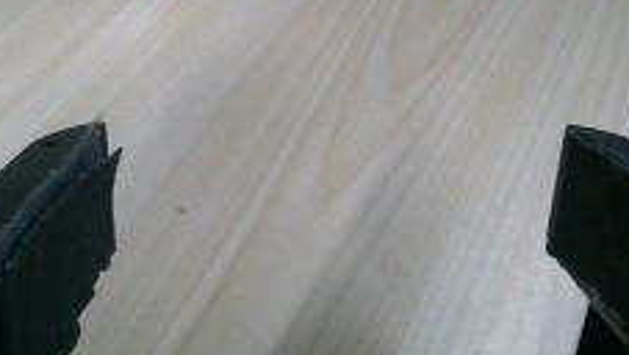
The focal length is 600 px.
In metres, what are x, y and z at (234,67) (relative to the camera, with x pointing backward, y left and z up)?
(-0.165, 0.023, 0.031)

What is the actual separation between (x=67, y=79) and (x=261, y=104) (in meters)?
0.052

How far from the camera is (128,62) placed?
0.160m

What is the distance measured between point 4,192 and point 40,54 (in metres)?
0.099

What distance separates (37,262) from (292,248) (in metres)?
0.082

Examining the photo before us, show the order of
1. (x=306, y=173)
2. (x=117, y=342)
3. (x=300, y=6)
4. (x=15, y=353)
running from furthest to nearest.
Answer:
(x=300, y=6)
(x=306, y=173)
(x=117, y=342)
(x=15, y=353)

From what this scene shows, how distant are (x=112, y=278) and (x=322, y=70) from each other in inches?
3.14

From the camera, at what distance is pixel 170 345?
5.18 inches

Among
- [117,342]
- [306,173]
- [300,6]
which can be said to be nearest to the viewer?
[117,342]

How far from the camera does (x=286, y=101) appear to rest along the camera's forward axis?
164 millimetres

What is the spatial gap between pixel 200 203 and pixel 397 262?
50 mm

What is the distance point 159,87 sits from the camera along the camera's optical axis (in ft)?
0.518

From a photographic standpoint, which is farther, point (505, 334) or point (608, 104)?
point (608, 104)

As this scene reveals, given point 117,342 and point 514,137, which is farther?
point 514,137

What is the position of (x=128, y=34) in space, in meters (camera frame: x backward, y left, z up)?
(-0.163, 0.052, 0.040)

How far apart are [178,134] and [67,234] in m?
0.079

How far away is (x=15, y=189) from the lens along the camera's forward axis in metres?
0.071

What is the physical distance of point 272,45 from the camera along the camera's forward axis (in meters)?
0.171

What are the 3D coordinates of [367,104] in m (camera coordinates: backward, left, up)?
(-0.168, -0.014, 0.021)

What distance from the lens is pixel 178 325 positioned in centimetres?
13.4

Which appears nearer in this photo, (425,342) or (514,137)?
(425,342)

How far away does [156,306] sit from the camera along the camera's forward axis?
0.134 meters

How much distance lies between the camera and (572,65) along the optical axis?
188mm
